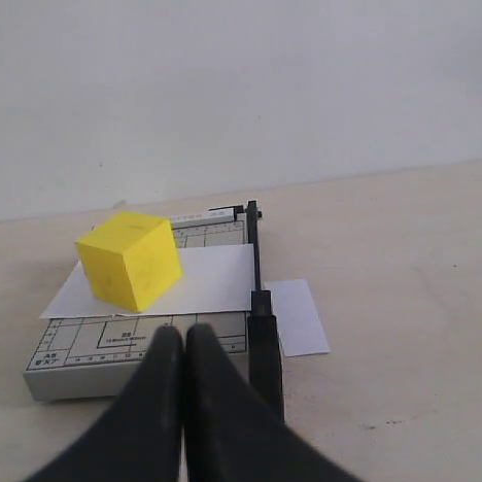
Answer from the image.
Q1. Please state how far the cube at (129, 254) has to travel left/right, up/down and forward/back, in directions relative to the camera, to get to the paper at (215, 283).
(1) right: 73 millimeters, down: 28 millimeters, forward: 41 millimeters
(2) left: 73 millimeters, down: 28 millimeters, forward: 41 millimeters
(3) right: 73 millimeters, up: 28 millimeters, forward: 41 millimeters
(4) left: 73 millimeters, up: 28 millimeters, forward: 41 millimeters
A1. 1

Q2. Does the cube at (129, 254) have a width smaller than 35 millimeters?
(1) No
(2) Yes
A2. 1

